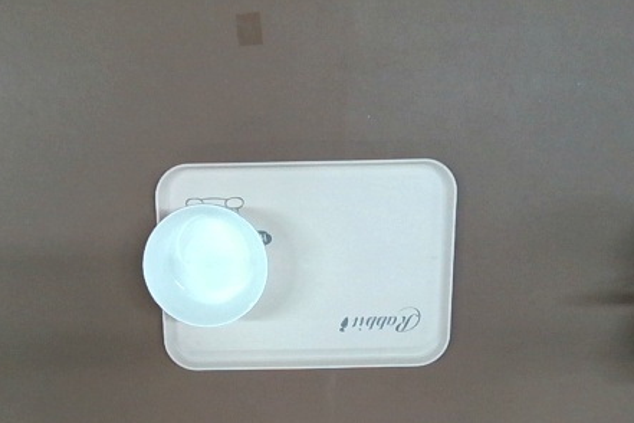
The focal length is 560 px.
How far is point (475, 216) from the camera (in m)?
0.58
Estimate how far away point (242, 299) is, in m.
0.56
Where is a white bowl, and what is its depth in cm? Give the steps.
Location: (204, 259)
Edges: (143, 265), (266, 265)
Size in the image = 266 − 143 = 123 px
Real size ≈ 11.9 cm
Distance from the camera = focal length × real size / size in the image = 560 × 11.9 / 123 = 54.2 cm
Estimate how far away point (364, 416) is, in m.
0.62
